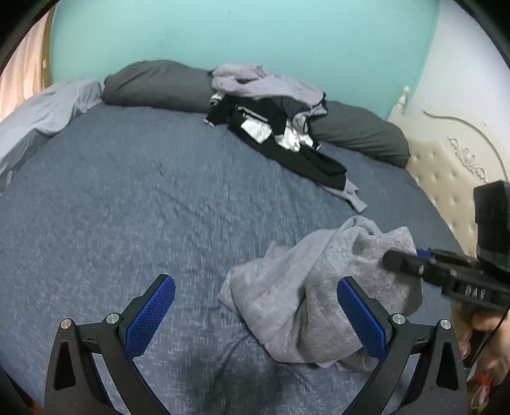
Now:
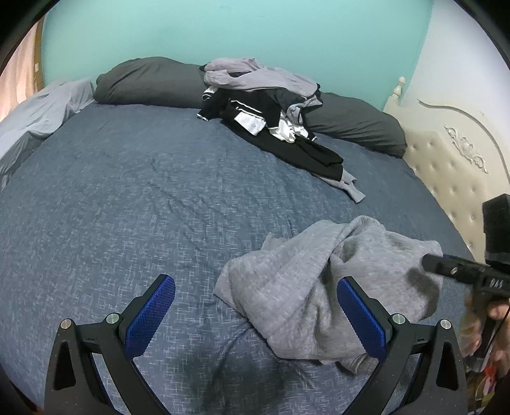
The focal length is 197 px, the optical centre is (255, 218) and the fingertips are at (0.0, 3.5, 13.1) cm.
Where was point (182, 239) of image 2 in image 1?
[188, 244]
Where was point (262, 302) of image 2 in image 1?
[257, 311]
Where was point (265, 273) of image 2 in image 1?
[262, 284]
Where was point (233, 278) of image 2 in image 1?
[233, 286]
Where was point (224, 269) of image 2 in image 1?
[228, 276]
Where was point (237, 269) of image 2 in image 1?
[237, 278]
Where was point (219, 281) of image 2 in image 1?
[223, 287]
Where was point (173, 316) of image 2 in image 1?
[178, 319]
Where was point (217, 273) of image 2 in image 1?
[221, 278]
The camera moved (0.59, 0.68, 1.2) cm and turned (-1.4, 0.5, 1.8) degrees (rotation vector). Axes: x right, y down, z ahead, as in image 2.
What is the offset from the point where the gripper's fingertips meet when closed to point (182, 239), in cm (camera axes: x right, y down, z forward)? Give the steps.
Match in image 1: (188, 244)
Lens distortion: small
With the camera's turn undone = (188, 244) rotated by (1.4, -0.5, -1.8) degrees = (187, 241)
Disparity in x = 187 − 182 = 5 px, too small to triangulate
Estimated depth ≈ 34.5 cm
Right of the camera ≈ -13.6 cm
Down from the camera ≈ 3.7 cm
From the fingertips = (right, down, depth) − fingertips = (-13.6, 3.7, 34.5) − (0.0, 3.5, 13.1) = (-13.6, 0.2, 21.4) cm
If I closed now, would that point be between the fingertips? no
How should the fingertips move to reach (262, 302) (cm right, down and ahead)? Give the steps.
Match in image 1: (257, 311)
Lens distortion: small
With the camera's turn undone = (257, 311) rotated by (1.4, -0.5, -1.8) degrees = (258, 305)
Disparity in x = 258 − 262 = -4 px, too small to triangulate
Estimated depth ≈ 23.8 cm
Right of the camera ≈ 0.8 cm
Down from the camera ≈ 10.7 cm
From the fingertips = (right, down, depth) − fingertips = (0.8, 10.7, 23.8) − (0.0, 3.5, 13.1) = (0.8, 7.2, 10.7) cm
If I closed now, would that point be between the fingertips? no
